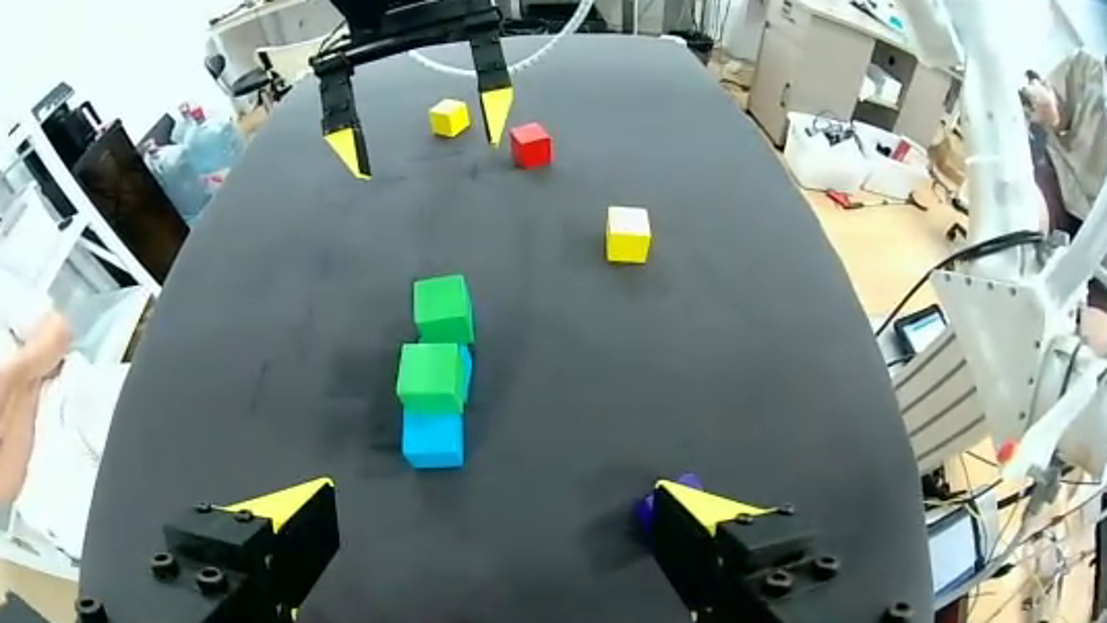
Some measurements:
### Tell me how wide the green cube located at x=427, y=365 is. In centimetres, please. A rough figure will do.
3

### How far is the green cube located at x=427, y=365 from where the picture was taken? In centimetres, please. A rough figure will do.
22

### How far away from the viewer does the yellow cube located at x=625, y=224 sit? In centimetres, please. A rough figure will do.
30

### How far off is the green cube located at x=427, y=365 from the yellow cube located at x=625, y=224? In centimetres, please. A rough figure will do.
18

